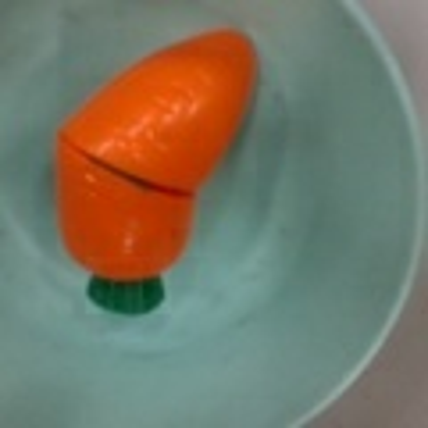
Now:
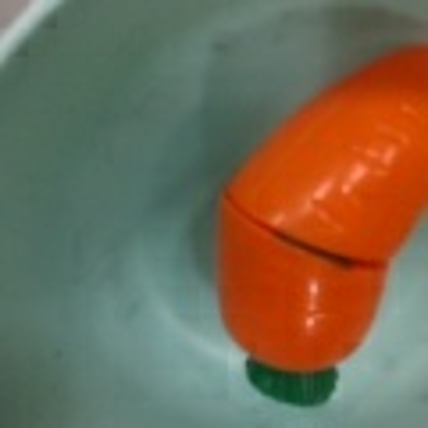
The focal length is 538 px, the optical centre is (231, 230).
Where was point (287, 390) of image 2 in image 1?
[117, 299]
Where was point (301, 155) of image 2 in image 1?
[113, 100]
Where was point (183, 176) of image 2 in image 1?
[41, 125]
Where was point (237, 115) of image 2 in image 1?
[84, 76]
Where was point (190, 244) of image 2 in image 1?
[50, 185]
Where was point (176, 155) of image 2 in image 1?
[34, 106]
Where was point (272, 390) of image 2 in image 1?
[106, 300]
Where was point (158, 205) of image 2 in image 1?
[20, 148]
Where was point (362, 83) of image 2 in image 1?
[166, 51]
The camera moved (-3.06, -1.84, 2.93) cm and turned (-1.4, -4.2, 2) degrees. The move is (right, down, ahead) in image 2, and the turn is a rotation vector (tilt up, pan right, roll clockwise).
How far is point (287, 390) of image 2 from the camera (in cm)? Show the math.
Same point in image 1: (117, 299)
Lens distortion: small
With the camera's turn undone = (117, 299) rotated by (1.4, 4.2, -2) degrees = (160, 288)
Disparity in x = 160 - 287 = -127 px
Pixels from centre = 160 - 231 = -71 px
Depth = (focal length · move right - pixels from centre · move ahead) / disparity = (538 · (-3.06) - (-71) · 2.93) / (-127) = (-1646.28 - (-208.03)) / (-127) = -1438.25 / (-127) = 11.3 cm
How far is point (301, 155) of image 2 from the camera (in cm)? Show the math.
Same point in image 1: (113, 100)
Lens distortion: small
With the camera's turn undone = (113, 100) rotated by (1.4, 4.2, -2) degrees = (149, 91)
Disparity in x = 149 - 301 = -152 px
Pixels from centre = 149 - 231 = -82 px
Depth = (focal length · move right - pixels from centre · move ahead) / disparity = (538 · (-3.06) - (-82) · 2.93) / (-152) = (-1646.28 - (-240.26)) / (-152) = -1406.02 / (-152) = 9.3 cm
